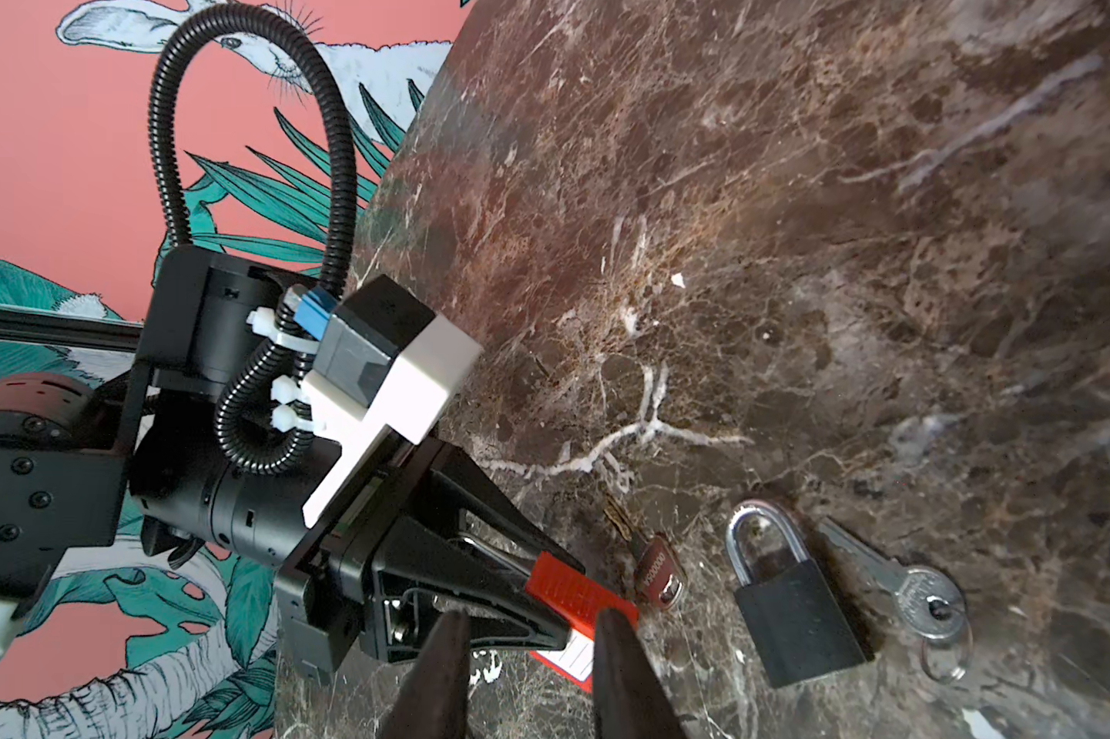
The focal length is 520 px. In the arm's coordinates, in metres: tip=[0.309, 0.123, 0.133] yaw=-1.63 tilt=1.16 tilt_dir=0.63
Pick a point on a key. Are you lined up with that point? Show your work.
Key: pixel (924, 594)
Spot straight below the gripper: (822, 590)
Error right in the image: about 0.023 m
Error up in the image: about 0.000 m
Image right, in the arm's axes = (cos(yaw), sin(yaw)) = (cos(-1.63), sin(-1.63)) = (-0.059, -0.998)
Image up, in the arm's axes = (-sin(yaw), cos(yaw)) = (0.998, -0.059)
Move = error right * image right + error up * image up = 0.023 * (-0.059, -0.998) + 0.000 * (0.998, -0.059) = (-0.001, -0.023) m
New position = tip + move = (0.309, 0.123) + (-0.001, -0.023) = (0.308, 0.100) m
Distance to move = sqrt((-0.001)^2 + (-0.023)^2) = 0.023 m
Lined up (within 0.02 m)? 0.023 >= 0.02, so no
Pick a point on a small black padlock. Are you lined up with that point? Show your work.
Small black padlock: pixel (806, 642)
Spot straight below the gripper: (822, 590)
Error right in the image: about -0.007 m
Error up in the image: about -0.013 m
Image right, in the arm's axes = (cos(yaw), sin(yaw)) = (cos(-1.63), sin(-1.63)) = (-0.059, -0.998)
Image up, in the arm's axes = (-sin(yaw), cos(yaw)) = (0.998, -0.059)
Move = error right * image right + error up * image up = -0.007 * (-0.059, -0.998) + (-0.013) * (0.998, -0.059) = (-0.013, 0.008) m
New position = tip + move = (0.309, 0.123) + (-0.013, 0.008) = (0.296, 0.131) m
Distance to move = sqrt((-0.013)^2 + 0.008^2) = 0.015 m
Lined up (within 0.02 m)? 0.015 < 0.02, so yes
